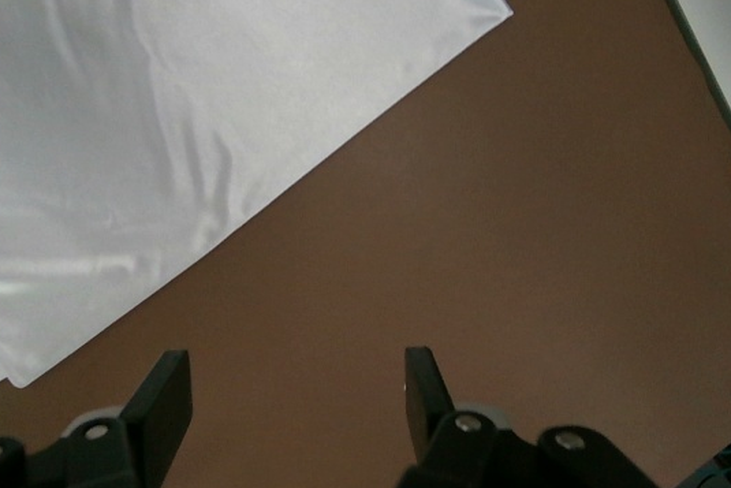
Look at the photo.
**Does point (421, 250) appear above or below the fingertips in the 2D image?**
Above.

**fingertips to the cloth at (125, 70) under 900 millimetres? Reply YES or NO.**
YES.

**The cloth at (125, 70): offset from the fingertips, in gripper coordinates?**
193 millimetres left; 122 millimetres up; 381 millimetres forward.

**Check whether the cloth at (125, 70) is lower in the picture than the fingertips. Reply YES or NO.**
NO.

